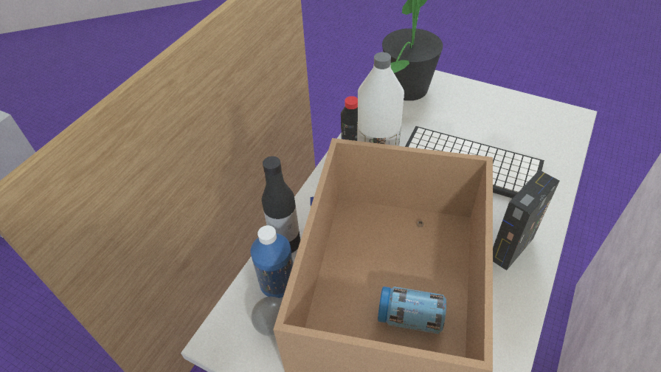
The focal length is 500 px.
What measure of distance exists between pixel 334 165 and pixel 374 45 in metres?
1.944

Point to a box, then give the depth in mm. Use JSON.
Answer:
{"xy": [523, 218], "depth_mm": 832}

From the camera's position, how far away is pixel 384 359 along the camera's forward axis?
69.5 cm

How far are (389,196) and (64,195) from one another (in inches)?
24.45

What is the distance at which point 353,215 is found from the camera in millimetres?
1041

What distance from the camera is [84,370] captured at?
1.584 meters

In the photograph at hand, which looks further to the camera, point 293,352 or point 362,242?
point 362,242

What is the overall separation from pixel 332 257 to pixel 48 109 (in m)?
2.124

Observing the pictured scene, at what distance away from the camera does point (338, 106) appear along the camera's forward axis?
240.6 cm

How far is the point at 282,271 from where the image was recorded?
867 mm

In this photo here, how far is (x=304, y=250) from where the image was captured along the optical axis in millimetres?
787

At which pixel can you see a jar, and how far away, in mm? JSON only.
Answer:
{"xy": [412, 309], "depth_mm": 827}

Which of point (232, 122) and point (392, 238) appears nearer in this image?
point (392, 238)

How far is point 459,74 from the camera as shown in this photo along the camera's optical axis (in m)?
2.538

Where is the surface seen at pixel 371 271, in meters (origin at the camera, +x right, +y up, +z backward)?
(0.078, -0.163, -0.951)

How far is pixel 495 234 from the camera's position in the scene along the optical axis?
1.000 meters

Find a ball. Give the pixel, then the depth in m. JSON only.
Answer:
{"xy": [265, 315], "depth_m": 0.832}

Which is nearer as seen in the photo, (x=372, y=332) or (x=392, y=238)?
(x=372, y=332)

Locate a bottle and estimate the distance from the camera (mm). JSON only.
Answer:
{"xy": [350, 119], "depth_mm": 1110}

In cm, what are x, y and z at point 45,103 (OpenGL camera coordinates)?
(-143.9, 41.5, -250.9)

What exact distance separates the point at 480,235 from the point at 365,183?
0.871ft
